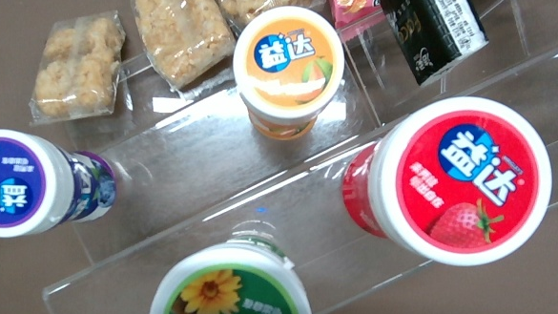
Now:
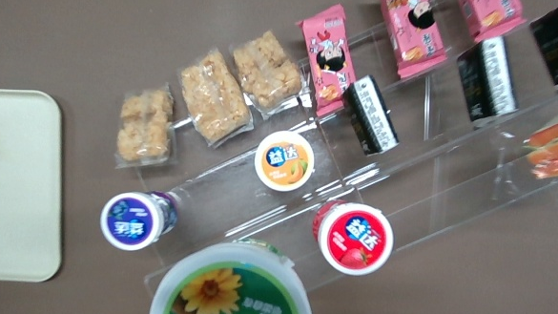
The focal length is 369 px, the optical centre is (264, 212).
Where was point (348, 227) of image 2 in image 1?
[446, 152]
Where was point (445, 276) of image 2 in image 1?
[527, 283]
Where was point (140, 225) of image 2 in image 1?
[21, 190]
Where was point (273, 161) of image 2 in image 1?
[267, 63]
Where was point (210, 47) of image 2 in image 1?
out of view
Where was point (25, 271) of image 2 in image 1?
out of view
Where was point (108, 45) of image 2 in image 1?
out of view
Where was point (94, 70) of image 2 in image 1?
out of view
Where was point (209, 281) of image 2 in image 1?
moved
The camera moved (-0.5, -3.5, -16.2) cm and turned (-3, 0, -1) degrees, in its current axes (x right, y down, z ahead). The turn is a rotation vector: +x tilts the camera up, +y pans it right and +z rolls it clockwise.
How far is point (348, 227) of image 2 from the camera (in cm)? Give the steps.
Match in image 1: (446, 152)
Lens distortion: small
Corrected for the turn = (446, 152) rotated by (3, 0, 1) degrees = (449, 135)
Disparity in x = 449 - 348 = 101 px
Pixels from centre = 449 - 264 = 185 px
Depth = (focal length × move right - pixels from centre × move ahead) / disparity = (369 × (-0.5) - 185 × (-16.2)) / 101 = (-184.5 - (-2997)) / 101 = 2812.5 / 101 = 27.8 cm
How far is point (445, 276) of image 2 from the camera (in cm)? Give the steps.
Match in image 1: (527, 283)
Lens distortion: small
Corrected for the turn = (527, 283) rotated by (3, 0, 1) degrees = (524, 268)
Disparity in x = 524 - 445 = 79 px
Pixels from centre = 524 - 264 = 260 px
Depth = (focal length × move right - pixels from centre × move ahead) / disparity = (369 × (-0.5) - 260 × (-16.2)) / 79 = (-184.5 - (-4212)) / 79 = 4027.5 / 79 = 51.0 cm
